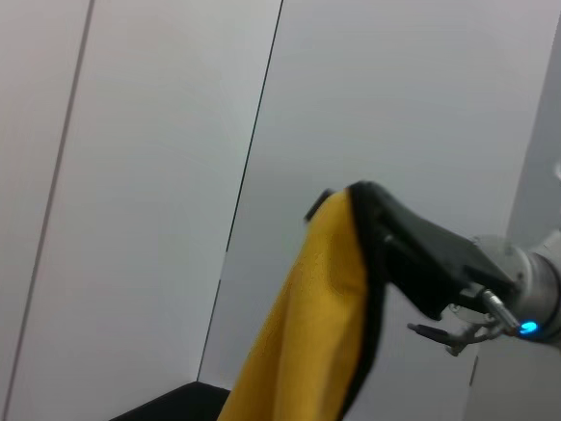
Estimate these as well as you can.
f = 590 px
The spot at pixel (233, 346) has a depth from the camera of 88.8 cm.
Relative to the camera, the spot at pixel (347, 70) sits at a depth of 86.0 cm.
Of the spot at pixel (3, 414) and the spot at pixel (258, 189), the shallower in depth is the spot at pixel (3, 414).
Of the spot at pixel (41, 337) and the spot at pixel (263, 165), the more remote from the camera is the spot at pixel (263, 165).
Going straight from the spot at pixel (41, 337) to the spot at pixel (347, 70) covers 54.7 cm.
